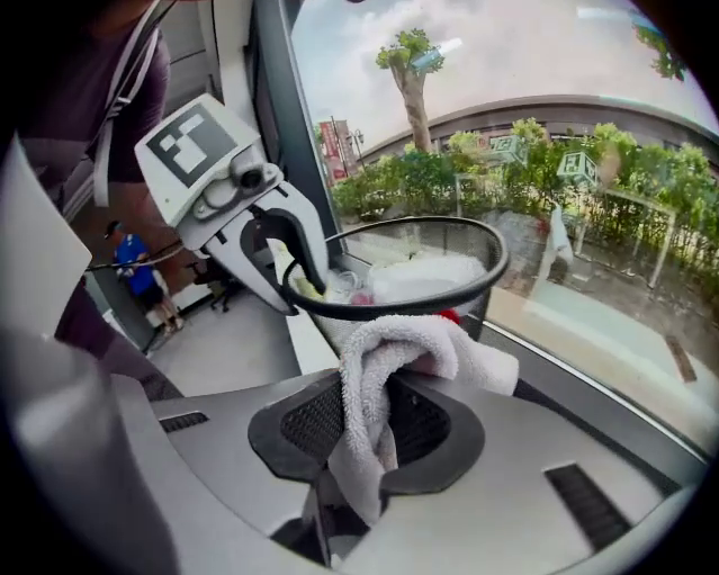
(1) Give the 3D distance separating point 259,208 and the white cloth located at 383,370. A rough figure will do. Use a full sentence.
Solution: A straight line from point 259,208 to the white cloth located at 383,370 would be 15 centimeters long.
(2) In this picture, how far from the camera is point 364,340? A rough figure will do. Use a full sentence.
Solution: Looking through the camera, point 364,340 is about 9 centimeters away.
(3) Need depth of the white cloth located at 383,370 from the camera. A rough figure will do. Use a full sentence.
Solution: Relative to the camera, the white cloth located at 383,370 sits at a depth of 8 centimeters.
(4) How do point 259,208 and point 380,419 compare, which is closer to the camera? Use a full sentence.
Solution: Measured from the camera, the closer of point 259,208 and point 380,419 is point 380,419.
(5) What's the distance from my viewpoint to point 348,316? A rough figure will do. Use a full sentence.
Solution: In this image, the depth of point 348,316 is roughly 10 centimeters.
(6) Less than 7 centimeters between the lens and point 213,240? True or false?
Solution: False
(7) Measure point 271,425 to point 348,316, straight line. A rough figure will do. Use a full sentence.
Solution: The vector from point 271,425 to point 348,316 has a length of 6 centimeters.
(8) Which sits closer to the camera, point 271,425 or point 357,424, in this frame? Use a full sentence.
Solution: Comparing how far point 271,425 and point 357,424 are from the camera, the nearer is point 271,425.
